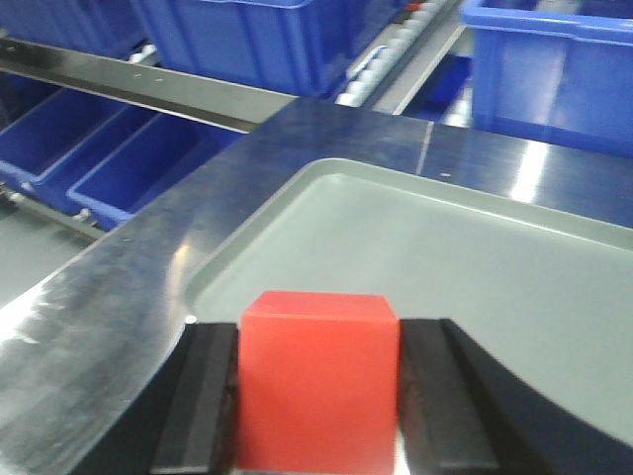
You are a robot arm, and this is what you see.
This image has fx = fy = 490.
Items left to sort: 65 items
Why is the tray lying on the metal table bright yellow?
It isn't yellow; it's pale grey-green.
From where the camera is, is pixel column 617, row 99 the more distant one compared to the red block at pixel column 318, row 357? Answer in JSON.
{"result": true}
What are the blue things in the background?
Plastic storage bins.
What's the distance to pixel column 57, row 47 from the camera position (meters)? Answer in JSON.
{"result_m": 0.950}
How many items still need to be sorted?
There are 65 items left to sort.
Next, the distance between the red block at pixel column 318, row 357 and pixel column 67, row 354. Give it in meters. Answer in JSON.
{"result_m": 0.334}
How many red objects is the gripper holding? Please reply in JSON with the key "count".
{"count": 1}
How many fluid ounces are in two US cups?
16 US fluid ounces.
